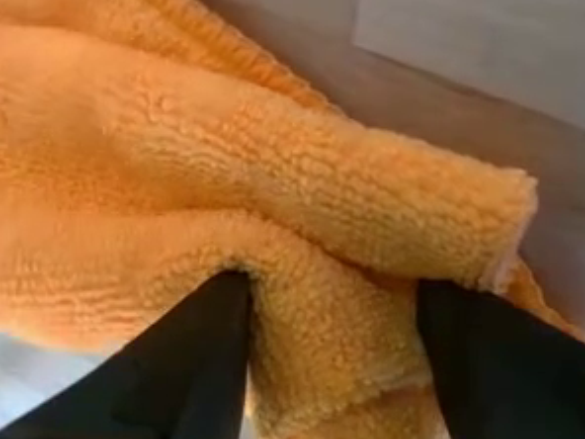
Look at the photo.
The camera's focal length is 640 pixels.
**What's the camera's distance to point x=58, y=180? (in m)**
about 0.119 m

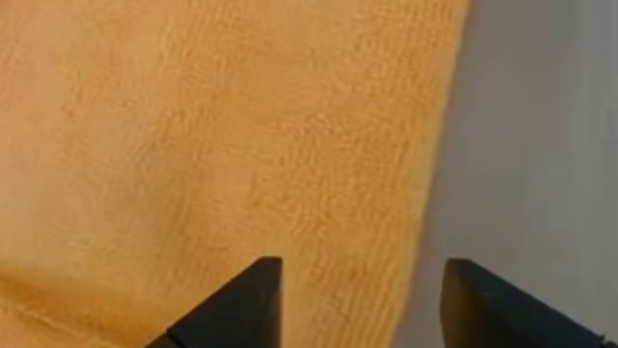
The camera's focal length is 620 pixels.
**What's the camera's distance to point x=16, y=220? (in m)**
about 0.154 m

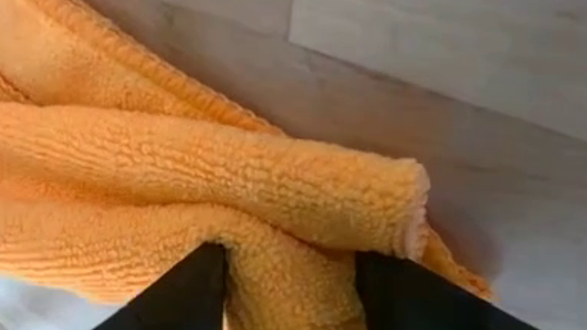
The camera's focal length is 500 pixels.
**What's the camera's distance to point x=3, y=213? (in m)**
about 0.122 m

